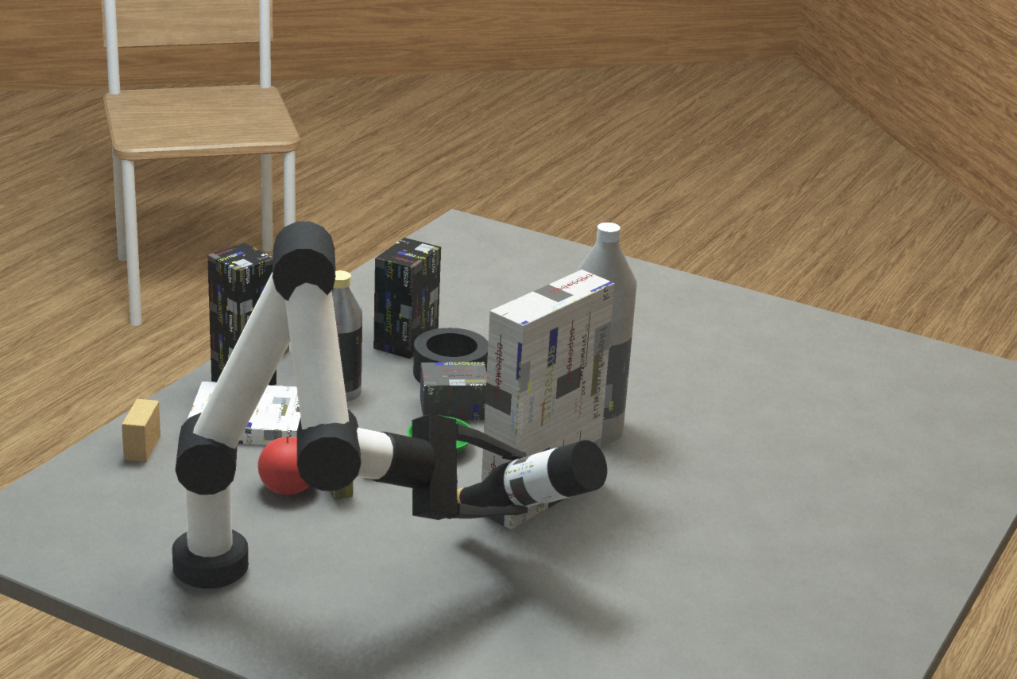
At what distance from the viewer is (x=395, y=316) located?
2.642 meters

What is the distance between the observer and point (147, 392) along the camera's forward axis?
13.241 ft

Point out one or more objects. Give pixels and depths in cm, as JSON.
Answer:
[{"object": "bottle", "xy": [540, 478], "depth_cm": 208.2}]

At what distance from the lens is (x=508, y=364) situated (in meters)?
2.167

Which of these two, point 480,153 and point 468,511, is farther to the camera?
point 480,153

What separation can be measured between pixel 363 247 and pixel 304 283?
9.377ft

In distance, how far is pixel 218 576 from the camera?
6.922ft

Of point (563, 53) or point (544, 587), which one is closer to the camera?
point (544, 587)

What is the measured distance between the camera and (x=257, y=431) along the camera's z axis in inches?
94.87

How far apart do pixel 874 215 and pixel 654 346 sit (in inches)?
102.77

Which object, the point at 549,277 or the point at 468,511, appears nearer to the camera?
the point at 468,511

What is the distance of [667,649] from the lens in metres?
2.057

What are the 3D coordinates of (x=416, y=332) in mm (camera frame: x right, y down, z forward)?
(-138, -10, 2659)

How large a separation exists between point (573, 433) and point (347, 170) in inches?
122.25

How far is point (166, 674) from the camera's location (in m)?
3.141

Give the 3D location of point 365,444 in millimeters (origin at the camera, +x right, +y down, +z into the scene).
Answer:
(-158, 117, 1960)

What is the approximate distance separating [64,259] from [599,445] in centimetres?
264.3

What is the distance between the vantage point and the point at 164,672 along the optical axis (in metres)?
3.146
